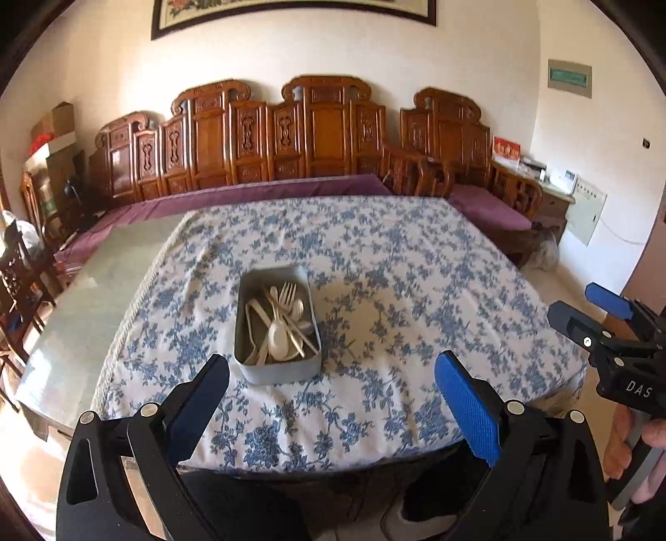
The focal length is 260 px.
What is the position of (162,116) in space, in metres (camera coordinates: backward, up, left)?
(-1.109, 1.071, 1.091)

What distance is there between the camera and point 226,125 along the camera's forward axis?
1203mm

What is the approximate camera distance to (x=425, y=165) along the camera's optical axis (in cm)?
93.5

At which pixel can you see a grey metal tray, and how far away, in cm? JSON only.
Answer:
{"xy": [254, 376], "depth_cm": 32.8}

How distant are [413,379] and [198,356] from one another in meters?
0.348

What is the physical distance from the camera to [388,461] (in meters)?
0.277

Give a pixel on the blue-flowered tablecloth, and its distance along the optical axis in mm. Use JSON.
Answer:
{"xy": [396, 291], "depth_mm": 511}

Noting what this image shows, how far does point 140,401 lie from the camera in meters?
0.293

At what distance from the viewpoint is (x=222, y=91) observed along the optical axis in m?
1.087

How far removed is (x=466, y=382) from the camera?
8.5cm

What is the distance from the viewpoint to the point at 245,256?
593 millimetres

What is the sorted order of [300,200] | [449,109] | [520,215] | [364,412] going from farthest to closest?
[449,109] > [520,215] > [300,200] > [364,412]

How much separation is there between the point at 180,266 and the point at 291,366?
1.421 ft

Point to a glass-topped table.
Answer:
(83, 300)

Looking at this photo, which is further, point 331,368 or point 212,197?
point 212,197

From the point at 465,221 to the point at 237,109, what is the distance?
4.436ft

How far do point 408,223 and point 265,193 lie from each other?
76.7 cm

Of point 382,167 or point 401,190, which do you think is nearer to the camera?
point 401,190

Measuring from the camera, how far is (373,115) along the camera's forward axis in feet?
4.206

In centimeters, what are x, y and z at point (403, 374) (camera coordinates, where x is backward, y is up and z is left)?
(-36.6, -14.0, -10.8)
